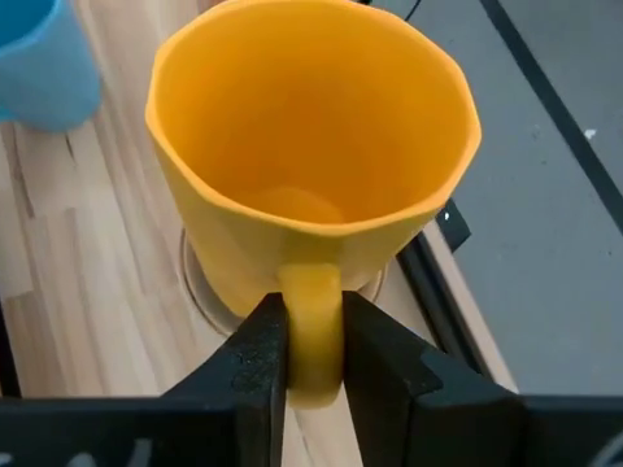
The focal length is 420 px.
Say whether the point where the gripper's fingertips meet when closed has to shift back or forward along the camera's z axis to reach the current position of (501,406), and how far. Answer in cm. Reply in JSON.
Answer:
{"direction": "back", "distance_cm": 6.7}

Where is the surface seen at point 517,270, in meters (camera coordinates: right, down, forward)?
(0.575, 0.105, 1.237)

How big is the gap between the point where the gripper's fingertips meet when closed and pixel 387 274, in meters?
0.215

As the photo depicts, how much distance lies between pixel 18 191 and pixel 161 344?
0.158 m

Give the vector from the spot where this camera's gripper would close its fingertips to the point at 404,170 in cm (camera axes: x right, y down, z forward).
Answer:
(3.2, -4.2, 4.8)

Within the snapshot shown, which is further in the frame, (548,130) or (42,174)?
(548,130)

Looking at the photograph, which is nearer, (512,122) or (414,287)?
(414,287)

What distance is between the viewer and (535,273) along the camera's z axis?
1241mm

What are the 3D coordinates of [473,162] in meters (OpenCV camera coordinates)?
(0.484, -0.213, 1.321)

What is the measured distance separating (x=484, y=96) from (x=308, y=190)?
4.552ft

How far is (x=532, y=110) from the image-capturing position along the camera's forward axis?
1.404m

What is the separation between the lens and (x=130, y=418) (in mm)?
34

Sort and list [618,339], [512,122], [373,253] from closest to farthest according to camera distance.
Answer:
1. [373,253]
2. [618,339]
3. [512,122]

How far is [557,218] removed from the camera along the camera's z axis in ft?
4.269

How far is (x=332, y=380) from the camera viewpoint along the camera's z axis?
0.325ft

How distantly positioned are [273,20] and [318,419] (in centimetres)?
24.3

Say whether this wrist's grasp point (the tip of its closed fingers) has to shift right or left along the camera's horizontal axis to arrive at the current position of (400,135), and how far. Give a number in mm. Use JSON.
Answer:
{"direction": "right", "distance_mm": 31}

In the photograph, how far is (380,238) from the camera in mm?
102

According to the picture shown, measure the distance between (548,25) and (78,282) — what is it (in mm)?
1739

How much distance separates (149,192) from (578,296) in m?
1.284

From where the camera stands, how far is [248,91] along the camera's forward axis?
15.2 cm

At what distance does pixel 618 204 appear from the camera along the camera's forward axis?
133.9 centimetres

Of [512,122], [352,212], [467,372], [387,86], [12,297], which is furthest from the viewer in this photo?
[512,122]

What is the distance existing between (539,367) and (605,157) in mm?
703

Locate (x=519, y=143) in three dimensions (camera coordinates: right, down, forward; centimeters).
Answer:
(64.0, -27.9, 136.2)

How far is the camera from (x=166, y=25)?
35.3cm
